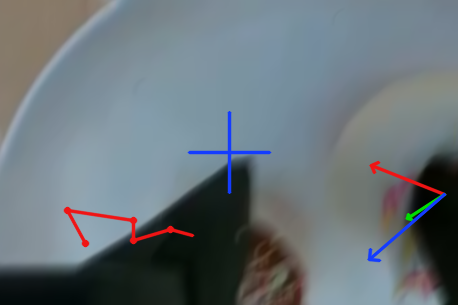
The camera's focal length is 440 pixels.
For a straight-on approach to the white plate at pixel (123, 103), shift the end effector 55 millimeters to the left and 12 millimeters up.
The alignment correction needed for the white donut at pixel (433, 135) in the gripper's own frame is 26 millimeters to the right and 8 millimeters up.
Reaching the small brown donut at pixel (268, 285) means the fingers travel 15 millimeters to the left, 31 millimeters down and 6 millimeters back.
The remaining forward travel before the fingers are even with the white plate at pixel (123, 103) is 15 millimeters.
